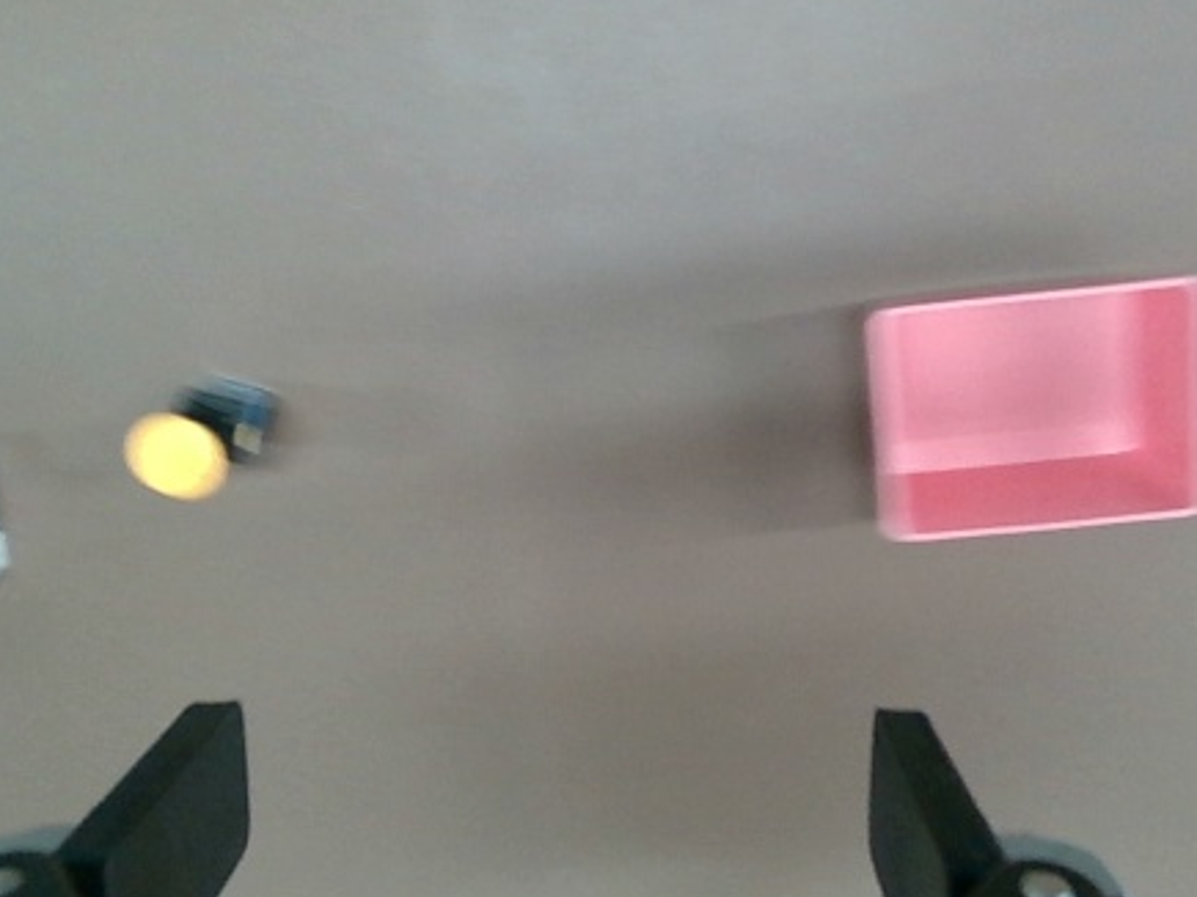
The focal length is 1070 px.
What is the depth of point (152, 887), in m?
0.120
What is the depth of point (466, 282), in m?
0.544
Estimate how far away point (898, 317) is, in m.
0.534
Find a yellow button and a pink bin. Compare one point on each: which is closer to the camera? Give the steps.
Yellow button: pixel (177, 455), depth ≈ 48.1 cm
Pink bin: pixel (1063, 405), depth ≈ 54.0 cm
Depths: 48.1 < 54.0
Closer: yellow button
